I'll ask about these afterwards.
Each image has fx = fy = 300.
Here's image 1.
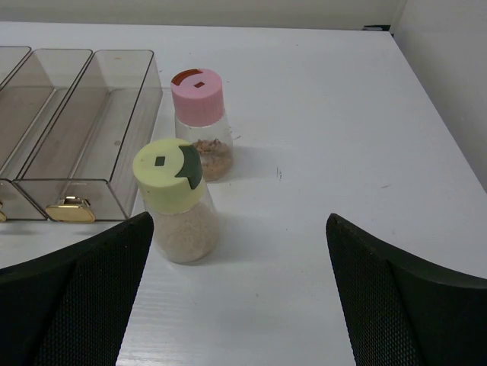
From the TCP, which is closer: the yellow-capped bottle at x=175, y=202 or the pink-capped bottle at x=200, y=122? The yellow-capped bottle.
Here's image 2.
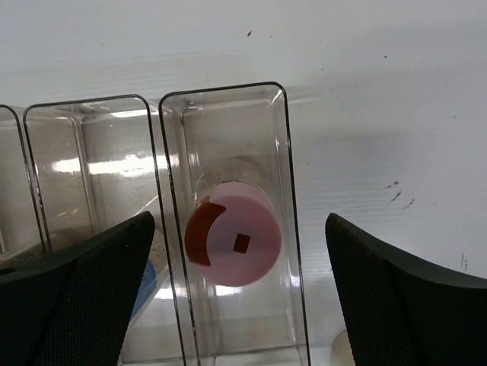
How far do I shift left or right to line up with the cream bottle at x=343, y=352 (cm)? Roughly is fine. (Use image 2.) 9 cm right.
